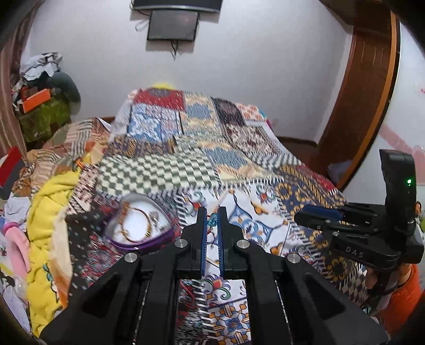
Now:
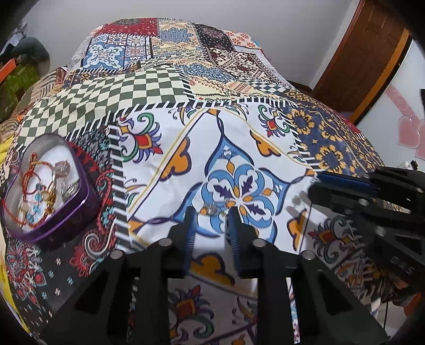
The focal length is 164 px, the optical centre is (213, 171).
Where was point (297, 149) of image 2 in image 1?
[279, 209]
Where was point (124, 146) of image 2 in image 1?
[186, 207]
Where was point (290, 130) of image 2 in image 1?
[275, 198]
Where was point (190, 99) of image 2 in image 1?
[219, 184]
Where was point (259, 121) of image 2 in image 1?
[256, 195]
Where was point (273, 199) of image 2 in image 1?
[263, 236]
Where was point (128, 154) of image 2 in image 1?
[188, 212]
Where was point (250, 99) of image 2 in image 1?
[251, 181]
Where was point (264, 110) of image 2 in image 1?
[260, 188]
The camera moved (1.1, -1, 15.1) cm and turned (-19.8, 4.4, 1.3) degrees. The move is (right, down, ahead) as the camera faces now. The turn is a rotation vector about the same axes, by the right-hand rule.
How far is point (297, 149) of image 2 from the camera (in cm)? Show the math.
In image 1: (279, 209)
Lens distortion: too large to triangulate
Depth ≈ 17.8 cm
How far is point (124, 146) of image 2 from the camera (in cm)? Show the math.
In image 1: (186, 207)
Lens distortion: too large to triangulate
Depth ≈ 12.9 cm
